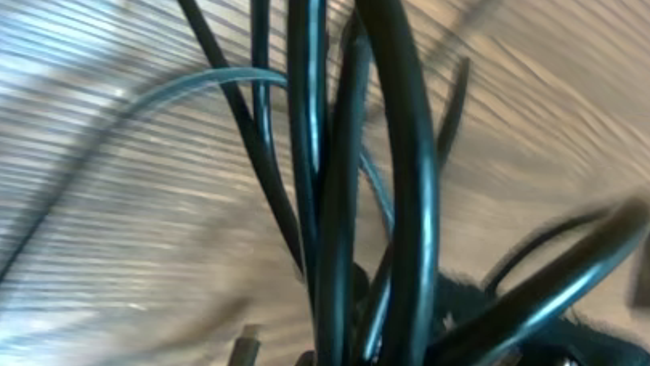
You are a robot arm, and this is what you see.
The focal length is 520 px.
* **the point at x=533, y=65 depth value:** 323 mm
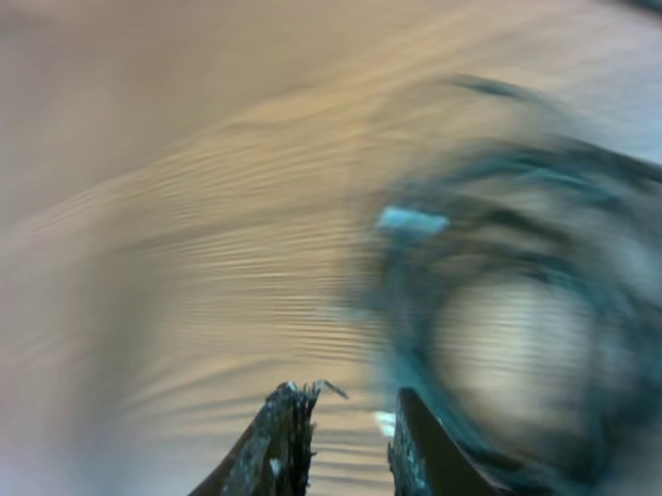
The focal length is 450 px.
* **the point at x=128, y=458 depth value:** 376 mm
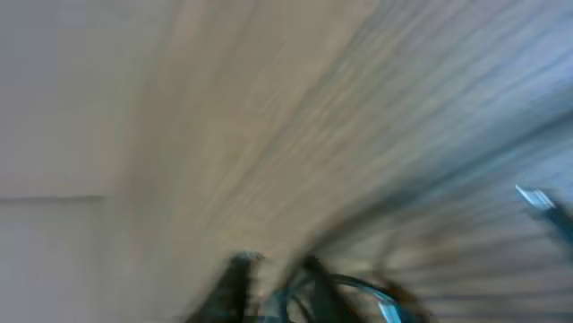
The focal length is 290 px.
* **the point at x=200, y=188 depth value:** 323 mm
